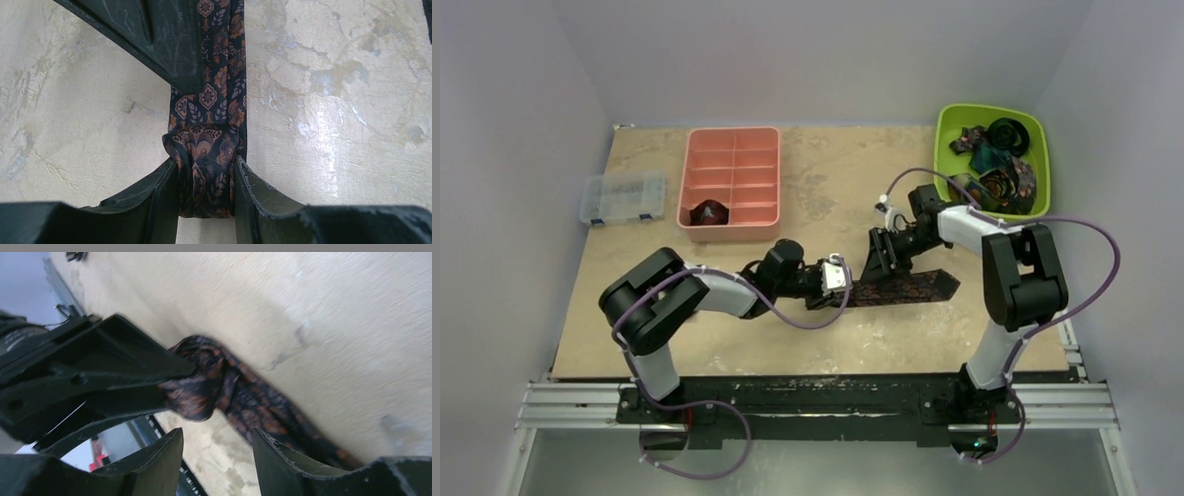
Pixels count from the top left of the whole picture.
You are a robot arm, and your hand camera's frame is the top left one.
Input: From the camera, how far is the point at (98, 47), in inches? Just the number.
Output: 8.9
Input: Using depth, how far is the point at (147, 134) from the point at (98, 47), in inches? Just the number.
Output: 4.5
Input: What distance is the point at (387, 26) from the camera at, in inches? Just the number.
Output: 7.5
